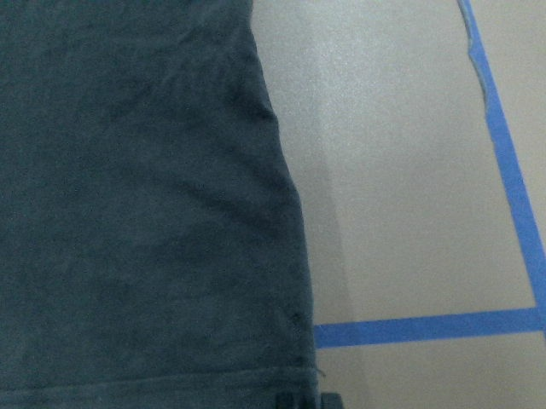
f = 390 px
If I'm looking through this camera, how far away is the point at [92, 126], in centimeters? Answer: About 21.3 centimeters from the camera.
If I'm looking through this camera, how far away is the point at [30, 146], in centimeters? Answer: About 21.2 centimeters from the camera.
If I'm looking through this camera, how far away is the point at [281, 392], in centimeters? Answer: About 15.8 centimeters from the camera.
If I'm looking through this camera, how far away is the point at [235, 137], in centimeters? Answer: About 19.5 centimeters from the camera.
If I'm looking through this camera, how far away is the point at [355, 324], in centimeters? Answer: About 17.3 centimeters from the camera.
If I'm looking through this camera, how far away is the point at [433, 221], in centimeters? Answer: About 18.6 centimeters from the camera.
